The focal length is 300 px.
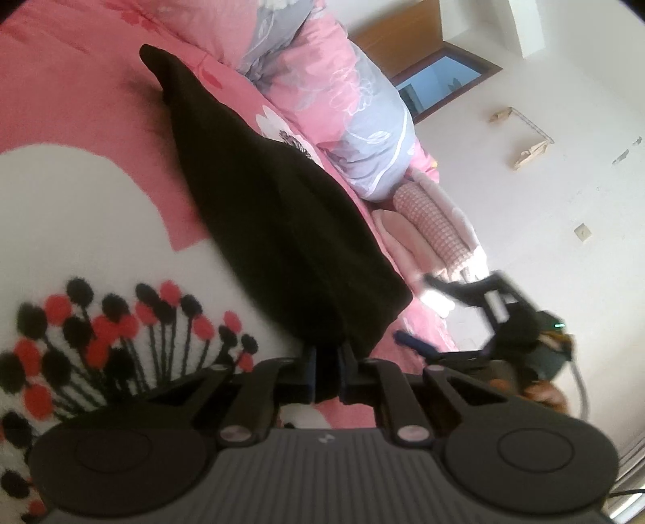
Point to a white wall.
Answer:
[544, 201]

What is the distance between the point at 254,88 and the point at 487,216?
61.81 inches

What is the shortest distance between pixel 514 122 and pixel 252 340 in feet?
7.613

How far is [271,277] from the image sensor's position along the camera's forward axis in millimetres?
162

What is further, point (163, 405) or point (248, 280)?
point (248, 280)

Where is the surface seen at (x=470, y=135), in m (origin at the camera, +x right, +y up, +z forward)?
(1.044, 1.018, 1.818)

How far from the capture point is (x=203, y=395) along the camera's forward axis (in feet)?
0.247

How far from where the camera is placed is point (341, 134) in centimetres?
64.2

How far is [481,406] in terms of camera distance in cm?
6.8

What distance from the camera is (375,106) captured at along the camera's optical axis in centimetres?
60.2

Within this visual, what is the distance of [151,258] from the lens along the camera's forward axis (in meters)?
0.113

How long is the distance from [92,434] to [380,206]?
869 mm

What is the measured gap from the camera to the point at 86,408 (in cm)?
6.3

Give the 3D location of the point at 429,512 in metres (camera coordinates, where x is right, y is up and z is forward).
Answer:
(0.018, -0.041, 0.039)

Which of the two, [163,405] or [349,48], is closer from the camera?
[163,405]

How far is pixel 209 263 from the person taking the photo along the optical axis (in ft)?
0.475

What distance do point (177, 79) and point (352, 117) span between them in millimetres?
515

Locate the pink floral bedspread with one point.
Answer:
[81, 93]

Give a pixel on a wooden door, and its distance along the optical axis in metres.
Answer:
(403, 36), 2.011 metres

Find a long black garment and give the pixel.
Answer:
(281, 210)

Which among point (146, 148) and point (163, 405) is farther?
point (146, 148)
